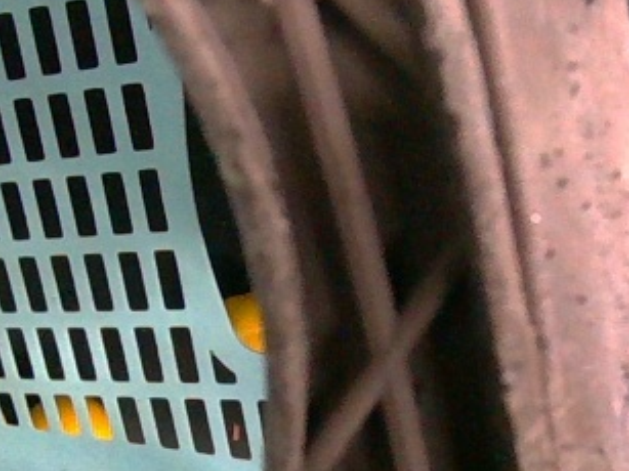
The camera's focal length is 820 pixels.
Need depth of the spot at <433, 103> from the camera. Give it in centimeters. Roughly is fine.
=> 7 cm
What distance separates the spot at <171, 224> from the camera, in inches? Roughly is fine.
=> 11 in
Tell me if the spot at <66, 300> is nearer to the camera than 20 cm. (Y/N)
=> N
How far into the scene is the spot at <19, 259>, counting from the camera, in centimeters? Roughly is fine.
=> 32 cm
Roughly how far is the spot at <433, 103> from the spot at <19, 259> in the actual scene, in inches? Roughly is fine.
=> 11 in
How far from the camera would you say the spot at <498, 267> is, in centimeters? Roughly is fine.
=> 7 cm
